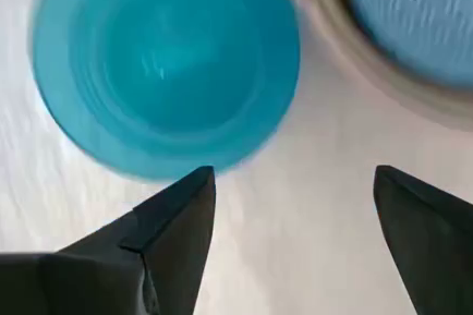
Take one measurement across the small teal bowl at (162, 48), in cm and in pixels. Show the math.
Real size ≈ 13.1 cm
Edge pixels: (33, 51), (299, 51)
Size in the image = 299 - 33 = 266 px
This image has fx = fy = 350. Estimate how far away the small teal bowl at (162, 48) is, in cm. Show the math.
Distance = focal length × real size / size in the image = 350 × 13.1 / 266 = 17.2 cm
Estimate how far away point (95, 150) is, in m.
0.179
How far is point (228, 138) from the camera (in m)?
0.184
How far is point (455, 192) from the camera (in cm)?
20.1
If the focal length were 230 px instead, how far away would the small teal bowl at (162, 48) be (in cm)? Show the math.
Distance = focal length × real size / size in the image = 230 × 13.1 / 266 = 11.3 cm
